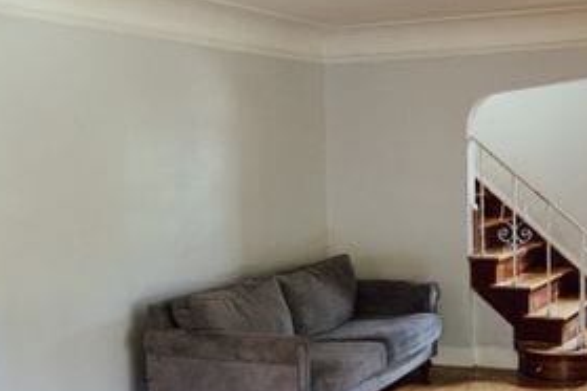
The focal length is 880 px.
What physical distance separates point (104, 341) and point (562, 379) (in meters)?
2.93

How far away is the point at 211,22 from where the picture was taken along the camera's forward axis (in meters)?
5.30

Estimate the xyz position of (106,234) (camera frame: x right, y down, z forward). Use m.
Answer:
(-0.96, 0.21, 4.72)

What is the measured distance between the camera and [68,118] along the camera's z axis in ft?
14.8

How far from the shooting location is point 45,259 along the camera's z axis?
4416 mm

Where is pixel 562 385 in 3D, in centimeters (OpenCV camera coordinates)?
(175, 124, 553)

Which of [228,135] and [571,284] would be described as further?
[571,284]

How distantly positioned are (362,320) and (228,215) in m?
1.16

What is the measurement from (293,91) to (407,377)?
83.8 inches

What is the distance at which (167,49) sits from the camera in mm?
5120

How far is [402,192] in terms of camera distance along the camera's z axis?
6.29 meters

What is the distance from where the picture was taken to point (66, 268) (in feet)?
14.8

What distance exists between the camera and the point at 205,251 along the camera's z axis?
5.39m

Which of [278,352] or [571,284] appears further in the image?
[571,284]

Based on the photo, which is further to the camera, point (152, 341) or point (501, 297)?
point (501, 297)

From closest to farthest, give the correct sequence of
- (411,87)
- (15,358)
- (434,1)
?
(15,358)
(434,1)
(411,87)

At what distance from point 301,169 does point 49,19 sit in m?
2.34

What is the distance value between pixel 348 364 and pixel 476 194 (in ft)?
8.63

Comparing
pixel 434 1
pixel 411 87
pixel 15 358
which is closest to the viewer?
pixel 15 358

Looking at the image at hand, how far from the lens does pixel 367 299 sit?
6.05 metres

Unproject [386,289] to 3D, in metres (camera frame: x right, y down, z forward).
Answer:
(0.64, 0.65, 6.00)

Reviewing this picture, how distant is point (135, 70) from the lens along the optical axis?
4.91m

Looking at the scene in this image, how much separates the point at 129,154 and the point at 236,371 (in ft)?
4.31
